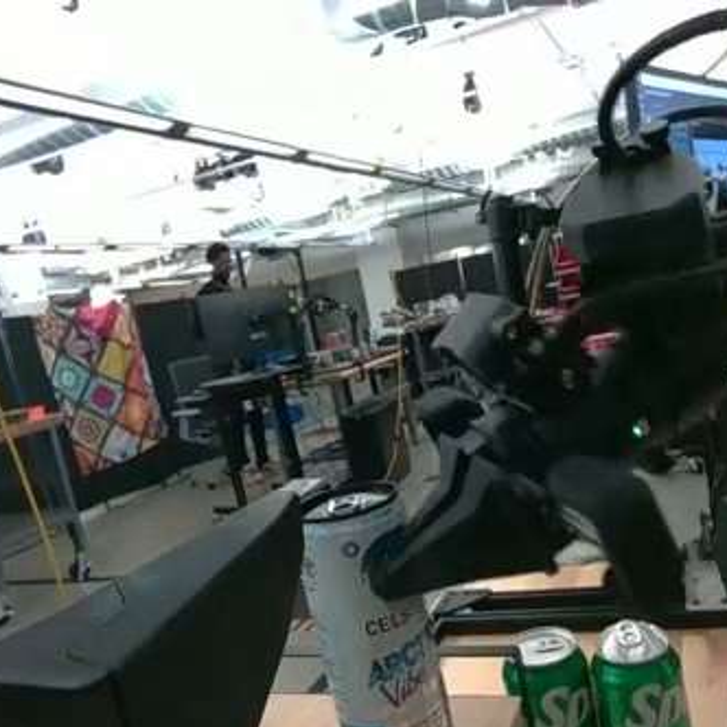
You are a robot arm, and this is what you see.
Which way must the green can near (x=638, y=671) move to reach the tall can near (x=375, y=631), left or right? Left
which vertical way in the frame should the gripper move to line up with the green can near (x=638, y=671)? Down
